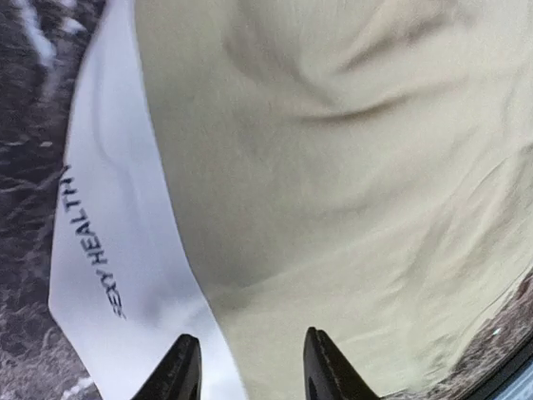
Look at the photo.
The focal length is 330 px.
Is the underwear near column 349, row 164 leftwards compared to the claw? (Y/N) N
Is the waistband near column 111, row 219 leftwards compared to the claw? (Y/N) Y
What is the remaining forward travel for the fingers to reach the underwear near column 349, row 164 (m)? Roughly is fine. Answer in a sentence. The gripper's remaining advance to be level with the underwear near column 349, row 164 is 0.04 m.
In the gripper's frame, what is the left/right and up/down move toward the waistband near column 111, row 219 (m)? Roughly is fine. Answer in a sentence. Move the gripper 0.05 m to the left and 0.03 m up.
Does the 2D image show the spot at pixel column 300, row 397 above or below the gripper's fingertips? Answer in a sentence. The spot at pixel column 300, row 397 appears below the gripper's fingertips in the 2D image.
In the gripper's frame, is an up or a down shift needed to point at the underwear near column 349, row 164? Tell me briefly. It's up.
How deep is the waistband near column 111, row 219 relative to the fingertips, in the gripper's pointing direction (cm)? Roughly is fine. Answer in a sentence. The fingertips would draw level with the waistband near column 111, row 219 after a forward move of 3 cm.
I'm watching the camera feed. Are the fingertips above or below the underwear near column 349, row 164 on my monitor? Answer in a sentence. The fingertips appear below the underwear near column 349, row 164 in the frame.
